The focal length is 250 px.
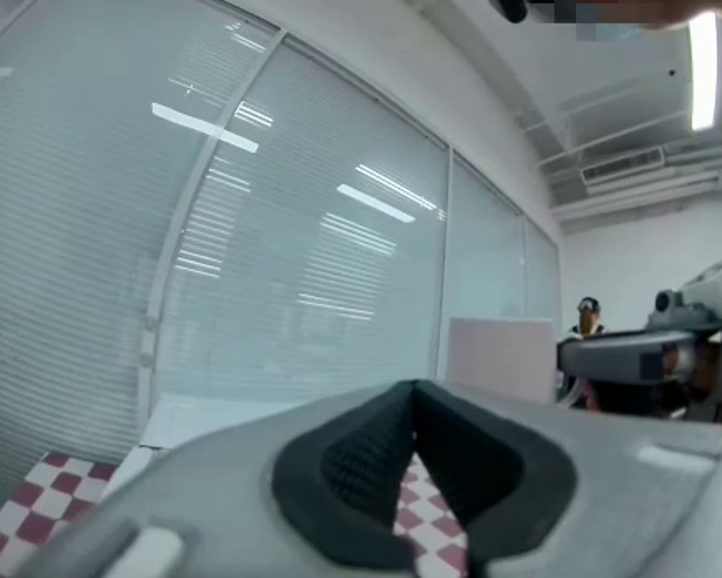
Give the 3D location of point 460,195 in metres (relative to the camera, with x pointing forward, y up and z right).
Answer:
(1.502, 0.624, 0.657)

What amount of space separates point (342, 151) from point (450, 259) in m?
0.855

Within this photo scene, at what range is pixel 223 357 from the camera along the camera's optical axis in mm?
767

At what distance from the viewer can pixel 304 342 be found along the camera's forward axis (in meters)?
0.925

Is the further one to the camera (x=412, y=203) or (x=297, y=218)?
(x=412, y=203)

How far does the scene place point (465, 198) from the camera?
1533mm

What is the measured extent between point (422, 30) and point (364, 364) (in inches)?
99.03

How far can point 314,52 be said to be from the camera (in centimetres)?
94.5

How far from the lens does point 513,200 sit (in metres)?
1.952

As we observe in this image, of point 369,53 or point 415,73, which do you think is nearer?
point 369,53

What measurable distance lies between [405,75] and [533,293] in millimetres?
2192

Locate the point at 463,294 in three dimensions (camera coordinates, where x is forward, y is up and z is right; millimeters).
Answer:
(1473, -44, 637)

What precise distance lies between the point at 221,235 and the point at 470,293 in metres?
1.389

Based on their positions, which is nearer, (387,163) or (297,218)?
(297,218)

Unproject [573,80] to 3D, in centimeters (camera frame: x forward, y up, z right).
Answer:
(139.3, 200.2, 200.3)

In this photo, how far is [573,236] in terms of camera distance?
2727 mm

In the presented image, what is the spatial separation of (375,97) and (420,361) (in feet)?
4.797

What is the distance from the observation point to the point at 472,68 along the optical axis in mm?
1781

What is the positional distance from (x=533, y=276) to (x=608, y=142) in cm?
211.6

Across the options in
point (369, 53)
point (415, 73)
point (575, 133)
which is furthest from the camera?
point (575, 133)

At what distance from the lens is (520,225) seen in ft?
6.649

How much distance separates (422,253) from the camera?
1286mm

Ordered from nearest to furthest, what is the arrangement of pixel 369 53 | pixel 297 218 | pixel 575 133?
pixel 297 218, pixel 369 53, pixel 575 133
